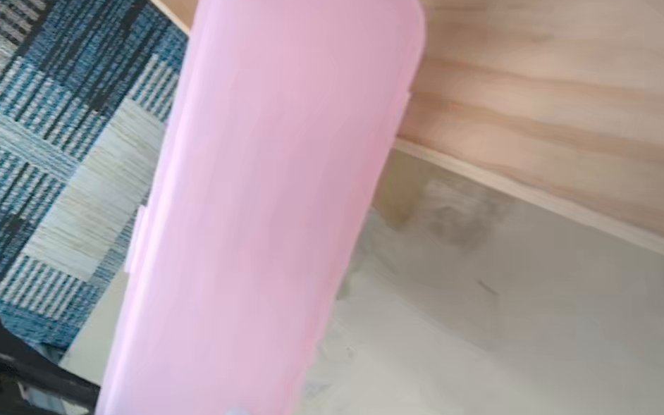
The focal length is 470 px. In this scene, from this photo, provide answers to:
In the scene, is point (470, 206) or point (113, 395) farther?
point (470, 206)

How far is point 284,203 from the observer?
0.160m

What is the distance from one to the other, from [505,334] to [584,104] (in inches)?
8.96

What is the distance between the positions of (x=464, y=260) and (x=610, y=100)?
0.244 meters

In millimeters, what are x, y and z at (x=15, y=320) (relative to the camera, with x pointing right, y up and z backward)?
(-465, -155, -633)

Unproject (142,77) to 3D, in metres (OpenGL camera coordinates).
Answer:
(-0.275, 0.175, -0.645)

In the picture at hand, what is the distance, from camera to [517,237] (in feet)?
1.257

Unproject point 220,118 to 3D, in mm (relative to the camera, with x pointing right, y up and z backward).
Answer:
(-37, 27, -149)

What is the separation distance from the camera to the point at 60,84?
573mm

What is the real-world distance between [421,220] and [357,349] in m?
0.116

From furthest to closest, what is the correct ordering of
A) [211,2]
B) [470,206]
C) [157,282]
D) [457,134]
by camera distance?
[470,206] > [457,134] > [157,282] > [211,2]

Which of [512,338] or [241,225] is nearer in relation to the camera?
[241,225]

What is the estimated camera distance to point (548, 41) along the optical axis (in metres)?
0.180

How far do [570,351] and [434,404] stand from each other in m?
0.094

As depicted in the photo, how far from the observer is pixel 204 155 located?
151 millimetres

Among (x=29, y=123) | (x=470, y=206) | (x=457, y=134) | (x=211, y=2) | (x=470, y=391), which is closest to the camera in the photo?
(x=211, y=2)

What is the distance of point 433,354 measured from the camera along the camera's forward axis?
1.234 feet

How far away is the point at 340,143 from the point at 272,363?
81 millimetres

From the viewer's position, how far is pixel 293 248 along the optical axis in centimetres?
16.6

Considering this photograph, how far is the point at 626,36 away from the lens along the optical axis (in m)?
0.167

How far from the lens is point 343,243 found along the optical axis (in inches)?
6.73

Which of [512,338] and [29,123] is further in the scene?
[29,123]
